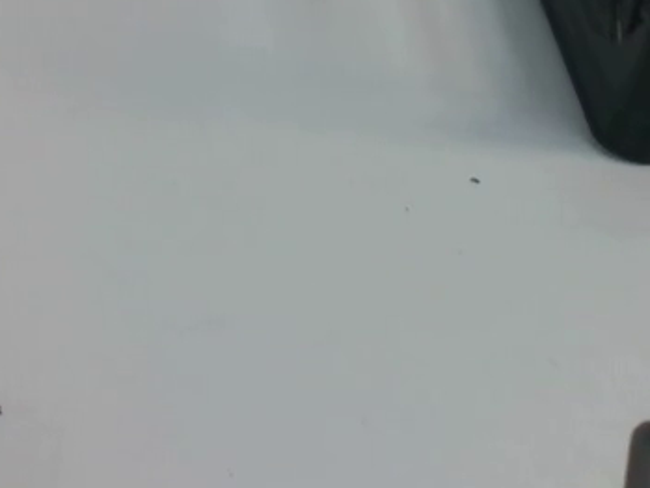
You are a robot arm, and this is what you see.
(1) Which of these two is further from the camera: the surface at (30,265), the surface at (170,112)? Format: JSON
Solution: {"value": "surface at (170,112)"}
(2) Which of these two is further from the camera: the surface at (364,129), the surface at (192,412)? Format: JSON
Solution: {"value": "surface at (364,129)"}
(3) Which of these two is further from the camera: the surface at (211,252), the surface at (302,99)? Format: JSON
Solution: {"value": "surface at (302,99)"}
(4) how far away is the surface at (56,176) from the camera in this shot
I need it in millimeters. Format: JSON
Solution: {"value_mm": 364}
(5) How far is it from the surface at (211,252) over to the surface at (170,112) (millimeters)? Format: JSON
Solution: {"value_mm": 79}
